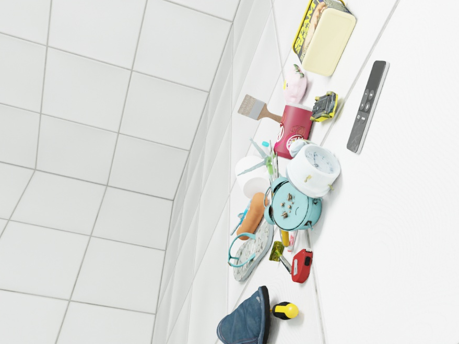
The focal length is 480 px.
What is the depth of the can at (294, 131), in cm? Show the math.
Opposite edges: (301, 105), (287, 158)
Actual size across the view ≈ 11.4 cm
Size in the image = sqrt((301 - 287)^2 + (158 - 105)^2) = 55 px
Distance from the camera = focal length * actual size / size in the image = 480 * 11.4 / 55 = 99.5 cm
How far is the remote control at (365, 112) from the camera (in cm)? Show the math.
Opposite edges: (383, 60), (352, 152)
Actual size across the view ≈ 15.0 cm
Size in the image = sqrt((383 - 352)^2 + (152 - 60)^2) = 97 px
Distance from the camera = focal length * actual size / size in the image = 480 * 15.0 / 97 = 74.2 cm
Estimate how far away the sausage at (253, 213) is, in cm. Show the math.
Opposite edges: (264, 193), (241, 240)
Actual size across the view ≈ 12.9 cm
Size in the image = sqrt((264 - 241)^2 + (240 - 193)^2) = 52 px
Distance from the camera = focal length * actual size / size in the image = 480 * 12.9 / 52 = 119.1 cm
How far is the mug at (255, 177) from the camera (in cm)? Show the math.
Opposite edges: (246, 156), (262, 192)
Actual size across the view ≈ 9.9 cm
Size in the image = sqrt((262 - 246)^2 + (192 - 156)^2) = 39 px
Distance from the camera = focal length * actual size / size in the image = 480 * 9.9 / 39 = 121.8 cm
